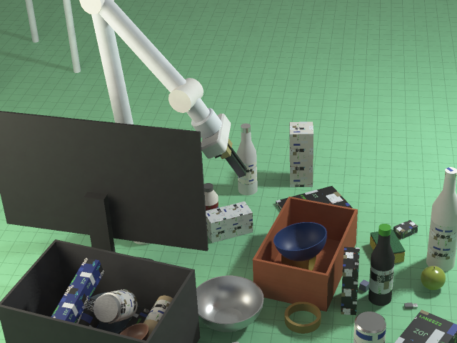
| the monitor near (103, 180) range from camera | 220 cm |
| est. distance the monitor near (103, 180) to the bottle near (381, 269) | 74 cm |
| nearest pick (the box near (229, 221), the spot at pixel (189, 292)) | the spot at pixel (189, 292) |
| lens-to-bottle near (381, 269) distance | 218 cm |
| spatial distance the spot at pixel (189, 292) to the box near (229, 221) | 46 cm |
